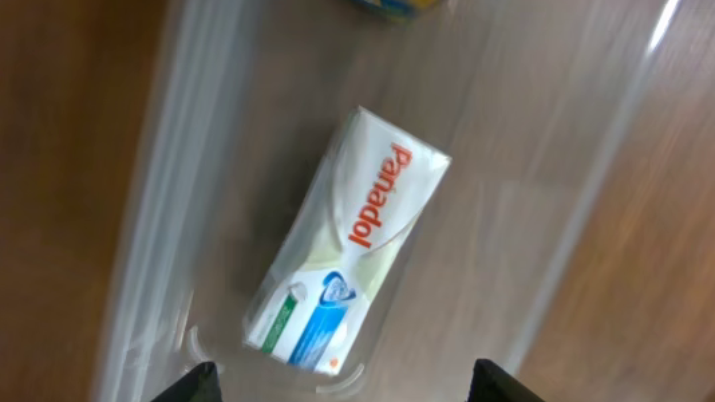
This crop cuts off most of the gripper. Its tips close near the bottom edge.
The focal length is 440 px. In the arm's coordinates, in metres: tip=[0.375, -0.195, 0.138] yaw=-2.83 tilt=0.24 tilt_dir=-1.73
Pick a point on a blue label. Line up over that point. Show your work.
Blue label: at (338, 296)
Spot straight below the gripper: (322, 249)
Error right in the picture ≈ 0.008 m
Error up in the picture ≈ -0.022 m
Picture right, in the arm's axes = (cos(yaw), sin(yaw)) = (cos(-2.83), sin(-2.83)) = (-0.952, -0.307)
Picture up, in the arm's axes = (-sin(yaw), cos(yaw)) = (0.307, -0.952)
Move = error right × picture right + error up × picture up = 0.008 × (-0.952, -0.307) + (-0.022) × (0.307, -0.952) = (-0.014, 0.018) m
Target = tip + move = (0.375, -0.195) + (-0.014, 0.018) = (0.361, -0.177) m
Distance to move = √((-0.014)² + 0.018²) = 0.023 m
Lined up before moving (within 0.02 m)? 0.023 ≥ 0.02, so no
